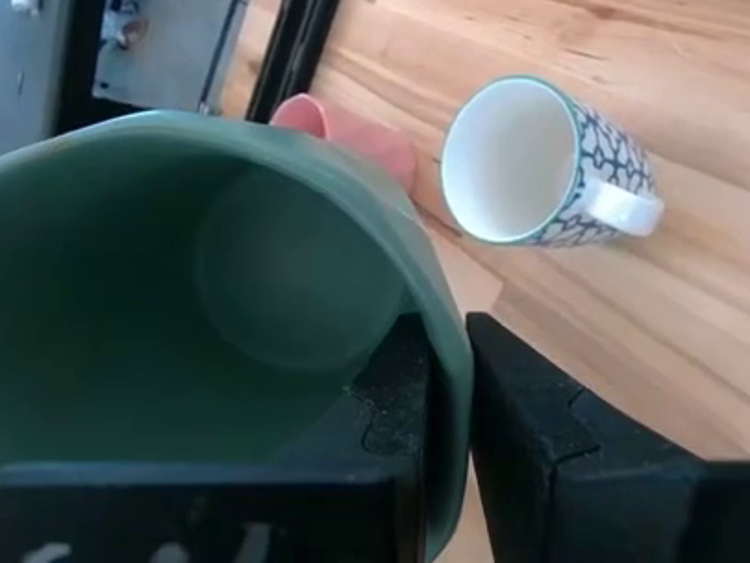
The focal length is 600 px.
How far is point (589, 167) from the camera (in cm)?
27.3
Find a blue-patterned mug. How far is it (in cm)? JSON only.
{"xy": [549, 173], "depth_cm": 34.9}
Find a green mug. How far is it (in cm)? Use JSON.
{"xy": [169, 267], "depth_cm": 14.9}
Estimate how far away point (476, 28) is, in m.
0.45
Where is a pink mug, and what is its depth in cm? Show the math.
Pixel: (306, 115)
Edges: (284, 103), (415, 169)
Size in the image = sqrt((415 - 284)**2 + (169 - 103)**2) = 147 px
True size ~ 11.4 cm
Depth = focal length * true size / size in the image = 600 * 11.4 / 147 = 46.5 cm
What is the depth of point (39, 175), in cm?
9.9
